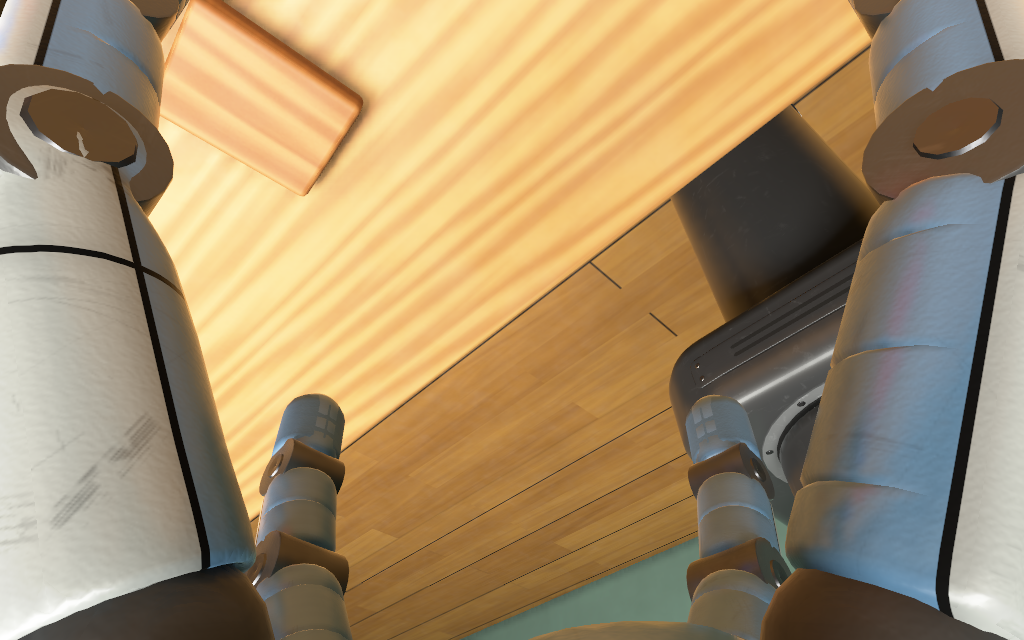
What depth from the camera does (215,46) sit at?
11.35 inches

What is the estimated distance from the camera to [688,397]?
0.453 metres

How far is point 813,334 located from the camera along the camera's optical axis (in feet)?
1.293

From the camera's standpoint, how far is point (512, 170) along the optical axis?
0.359 m

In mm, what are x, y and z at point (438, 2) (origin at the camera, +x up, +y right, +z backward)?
(160, -37, -295)

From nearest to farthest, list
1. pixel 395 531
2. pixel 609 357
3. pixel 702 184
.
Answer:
pixel 702 184
pixel 609 357
pixel 395 531

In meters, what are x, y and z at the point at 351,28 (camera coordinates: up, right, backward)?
(0.150, -0.083, -0.302)

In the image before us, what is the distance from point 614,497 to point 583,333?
84.4 cm

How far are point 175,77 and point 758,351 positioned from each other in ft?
1.297

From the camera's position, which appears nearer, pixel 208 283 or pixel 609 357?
pixel 208 283

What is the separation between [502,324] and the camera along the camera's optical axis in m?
0.447

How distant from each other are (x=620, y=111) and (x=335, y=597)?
0.297 metres

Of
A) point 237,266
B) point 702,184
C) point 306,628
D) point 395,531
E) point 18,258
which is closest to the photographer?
point 18,258

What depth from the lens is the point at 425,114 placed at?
33.4 centimetres

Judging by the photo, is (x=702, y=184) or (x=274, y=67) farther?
(x=702, y=184)

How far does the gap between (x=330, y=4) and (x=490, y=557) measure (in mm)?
2376

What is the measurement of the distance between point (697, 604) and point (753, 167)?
1.721ft

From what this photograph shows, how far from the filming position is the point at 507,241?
395 millimetres

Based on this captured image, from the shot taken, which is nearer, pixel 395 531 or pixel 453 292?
pixel 453 292

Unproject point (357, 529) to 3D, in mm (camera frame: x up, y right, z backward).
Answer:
(-787, -580, -2195)

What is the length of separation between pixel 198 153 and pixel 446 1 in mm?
172

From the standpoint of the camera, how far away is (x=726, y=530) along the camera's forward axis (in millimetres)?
135

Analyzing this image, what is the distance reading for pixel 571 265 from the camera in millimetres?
410
